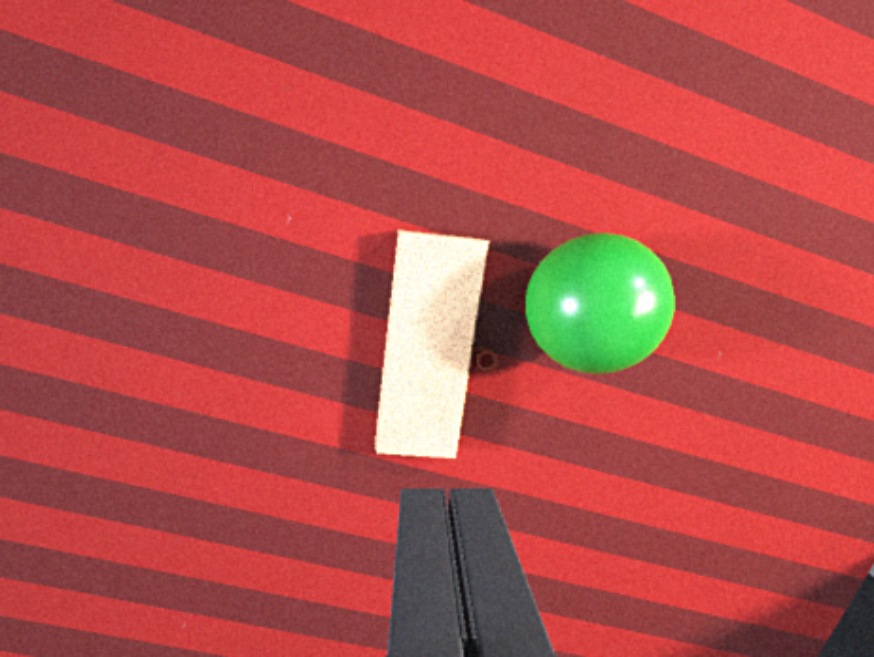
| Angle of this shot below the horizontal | 74° |
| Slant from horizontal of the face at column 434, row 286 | 0° |
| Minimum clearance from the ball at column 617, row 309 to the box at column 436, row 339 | 1.9 cm |
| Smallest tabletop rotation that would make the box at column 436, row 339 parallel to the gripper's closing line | 84° |
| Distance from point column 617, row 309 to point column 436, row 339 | 7.6 cm |
